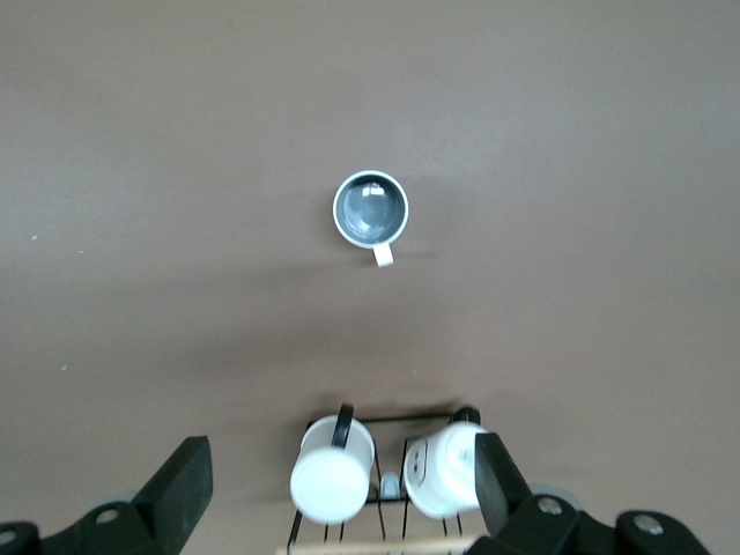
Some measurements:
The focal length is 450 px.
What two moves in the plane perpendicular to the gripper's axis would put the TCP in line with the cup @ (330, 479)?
Left 3.3 centimetres, down 19.4 centimetres

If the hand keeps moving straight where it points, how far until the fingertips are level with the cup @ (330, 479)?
Approximately 30.2 centimetres

